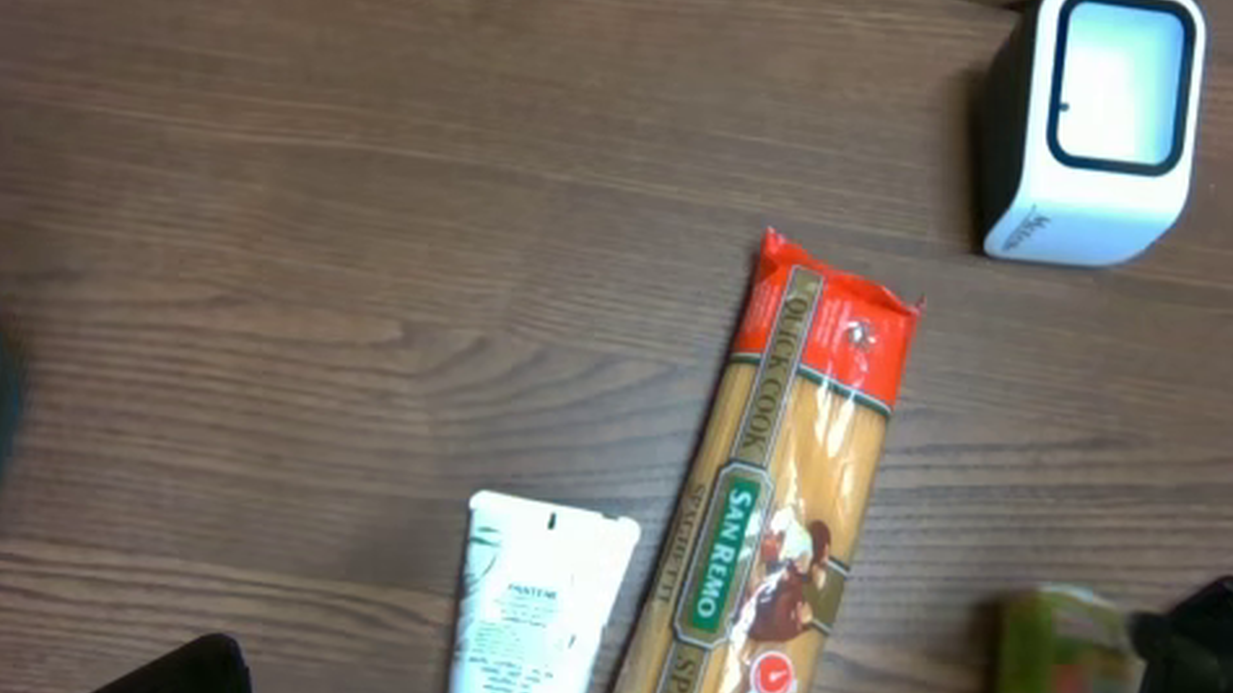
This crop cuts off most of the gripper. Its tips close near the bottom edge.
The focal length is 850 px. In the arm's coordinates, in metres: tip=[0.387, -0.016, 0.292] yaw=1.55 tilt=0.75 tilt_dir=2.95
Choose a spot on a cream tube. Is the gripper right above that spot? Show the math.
Cream tube: pixel (549, 554)
Going straight down, the gripper lands at: (573, 640)
Error right in the image: about -0.013 m
Error up in the image: about 0.037 m
Image right, in the arm's axes = (cos(yaw), sin(yaw)) = (cos(1.55), sin(1.55)) = (0.021, 1.000)
Image up, in the arm's axes = (-sin(yaw), cos(yaw)) = (-1.000, 0.021)
Move = error right * image right + error up * image up = -0.013 * (0.021, 1.000) + 0.037 * (-1.000, 0.021) = (-0.037, -0.012) m
New position = tip + move = (0.387, -0.016) + (-0.037, -0.012) = (0.350, -0.028) m
Length of the move = sqrt((-0.037)^2 + (-0.012)^2) = 0.039 m
Lined up (within 0.02 m)? 0.039 >= 0.02, so no
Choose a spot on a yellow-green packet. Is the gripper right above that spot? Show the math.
Yellow-green packet: pixel (1068, 668)
Going straight down, the gripper lands at: (573, 640)
Error right in the image: about 0.207 m
Error up in the image: about -0.010 m
Image right, in the arm's axes = (cos(yaw), sin(yaw)) = (cos(1.55), sin(1.55)) = (0.021, 1.000)
Image up, in the arm's axes = (-sin(yaw), cos(yaw)) = (-1.000, 0.021)
Move = error right * image right + error up * image up = 0.207 * (0.021, 1.000) + (-0.010) * (-1.000, 0.021) = (0.014, 0.207) m
New position = tip + move = (0.387, -0.016) + (0.014, 0.207) = (0.401, 0.191) m
Length of the move = sqrt(0.014^2 + 0.207^2) = 0.207 m
Lined up (within 0.02 m)? 0.207 >= 0.02, so no
